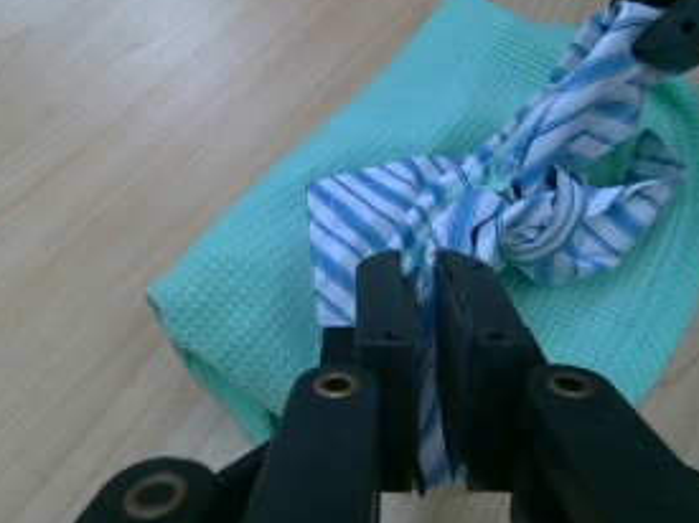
**Question:** Can you estimate how far the surface at x=326, y=74 is from the surface at x=120, y=214?
**Answer:** 94 mm

**Question:** is the surface at x=410, y=422 nearer to camera compared to the surface at x=651, y=1
True or false?
**Answer:** True

**Question:** does the surface at x=583, y=211 exceed 200 mm in distance from the camera
True or false?
**Answer:** False

**Question:** How far is the surface at x=339, y=173 from where the picture was taken?
**Answer:** 168 mm

**Question:** For this image, determine the depth of the surface at x=120, y=214.
**Answer:** 192 mm

**Question:** From this vantage point, how far off is the surface at x=326, y=74?
**Answer:** 217 mm

